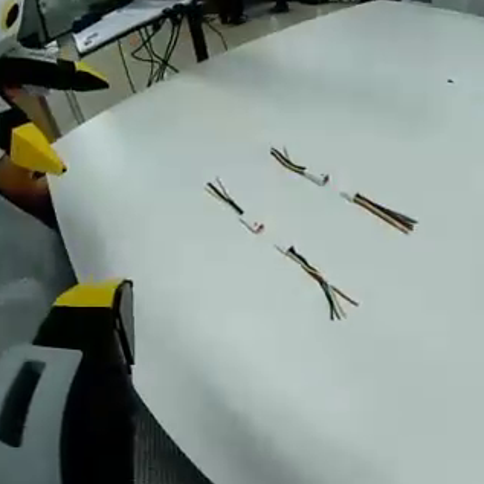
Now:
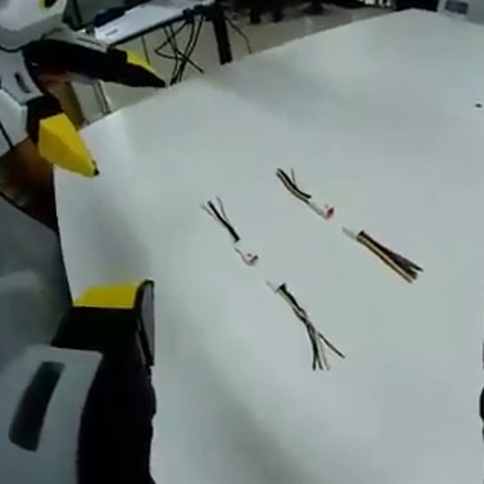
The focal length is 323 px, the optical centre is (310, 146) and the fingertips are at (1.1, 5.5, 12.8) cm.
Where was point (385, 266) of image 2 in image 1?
[382, 222]
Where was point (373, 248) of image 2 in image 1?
[369, 207]
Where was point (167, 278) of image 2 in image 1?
[176, 255]
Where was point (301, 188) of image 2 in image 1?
[295, 162]
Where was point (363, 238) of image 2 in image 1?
[360, 200]
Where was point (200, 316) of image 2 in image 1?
[214, 285]
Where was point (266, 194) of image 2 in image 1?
[263, 171]
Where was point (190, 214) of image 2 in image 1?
[192, 195]
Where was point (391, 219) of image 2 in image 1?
[386, 180]
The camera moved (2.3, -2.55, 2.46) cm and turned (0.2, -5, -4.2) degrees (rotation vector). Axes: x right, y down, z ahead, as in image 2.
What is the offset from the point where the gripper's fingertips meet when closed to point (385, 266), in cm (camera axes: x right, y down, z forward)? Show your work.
In image 1: (382, 222)
Lens distortion: too large to triangulate
Depth ~ 25.6 cm
Right of the camera ~ 6.4 cm
Down from the camera ~ 10.2 cm
Offset = (right, down, depth) - fingertips = (6.4, 10.2, 25.6) - (1.1, 5.5, 12.8) = (5.3, 4.7, 12.8) cm
Would closing now pinch that exact spot? no
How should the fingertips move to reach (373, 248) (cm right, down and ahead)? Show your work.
In image 1: (369, 207)
Lens distortion: too large to triangulate
Depth ~ 27.3 cm
Right of the camera ~ 5.6 cm
Down from the camera ~ 9.0 cm
Offset = (right, down, depth) - fingertips = (5.6, 9.0, 27.3) - (1.1, 5.5, 12.8) = (4.5, 3.5, 14.5) cm
Would closing now pinch that exact spot? no
